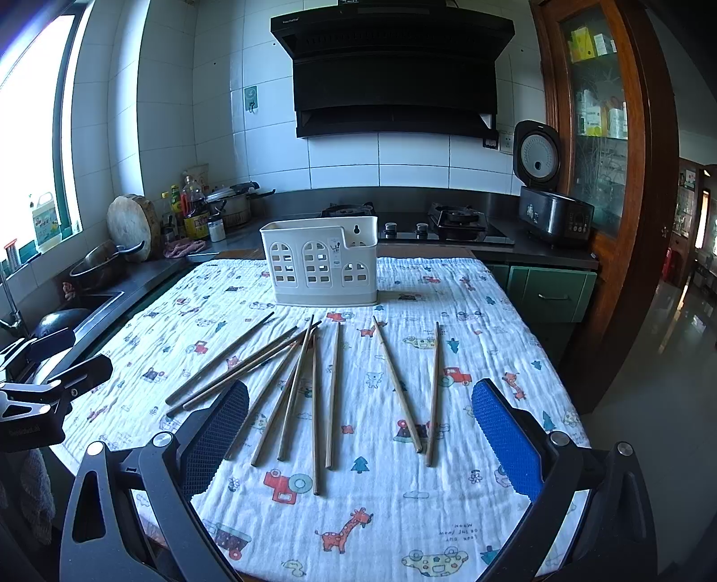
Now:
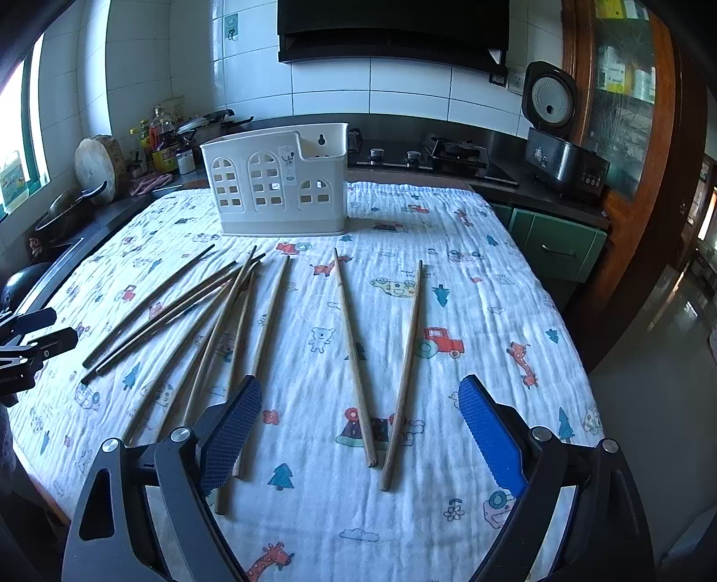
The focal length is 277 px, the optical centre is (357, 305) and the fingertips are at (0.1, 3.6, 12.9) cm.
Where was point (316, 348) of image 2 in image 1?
[372, 385]
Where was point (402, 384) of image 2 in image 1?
[433, 403]
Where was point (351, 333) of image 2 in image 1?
[394, 374]
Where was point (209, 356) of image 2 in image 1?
[294, 394]
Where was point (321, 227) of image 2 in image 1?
[360, 299]
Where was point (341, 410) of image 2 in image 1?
[394, 421]
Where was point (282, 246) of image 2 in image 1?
[331, 315]
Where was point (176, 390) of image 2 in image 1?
[270, 418]
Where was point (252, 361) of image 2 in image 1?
[328, 395]
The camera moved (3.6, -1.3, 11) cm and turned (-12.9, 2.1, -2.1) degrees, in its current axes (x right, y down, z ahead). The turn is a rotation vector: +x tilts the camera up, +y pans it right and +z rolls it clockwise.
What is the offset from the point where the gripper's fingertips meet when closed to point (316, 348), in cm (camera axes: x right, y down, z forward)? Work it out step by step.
In image 1: (372, 385)
Lens distortion: small
With the camera's turn undone = (372, 385) rotated by (12.9, -2.1, 2.1) degrees = (360, 321)
Shift in x = 360 - 316 = 44 px
Pixels from centre = 360 - 357 = 3 px
Depth = (focal length * move right - pixels from centre * move ahead) / shift = (277 * 3.6 - 3 * 11) / 44 = (997.2 - 33) / 44 = 964.2 / 44 = 21.9 cm
Right of the camera = (x - centre x) * depth / focal length = (316 - 357) * 21.9 / 277 = -3.2 cm
Down from the camera = (y - centre y) * depth / focal length = (348 - 305) * 21.9 / 277 = 3.4 cm
From the fingertips = (right, down, depth) - fingertips = (-3.2, 3.4, 21.9) - (0.1, 3.6, 12.9) = (-3.3, -0.2, 9.0) cm
Between the fingers? no
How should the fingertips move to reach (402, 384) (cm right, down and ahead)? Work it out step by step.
In image 1: (433, 403)
Lens distortion: too large to triangulate
Depth ≈ 19.1 cm
Right of the camera ≈ 3.3 cm
Down from the camera ≈ 5.7 cm
From the fingertips = (right, down, depth) - fingertips = (3.3, 5.7, 19.1) - (0.1, 3.6, 12.9) = (3.2, 2.1, 6.2) cm
Between the fingers? no
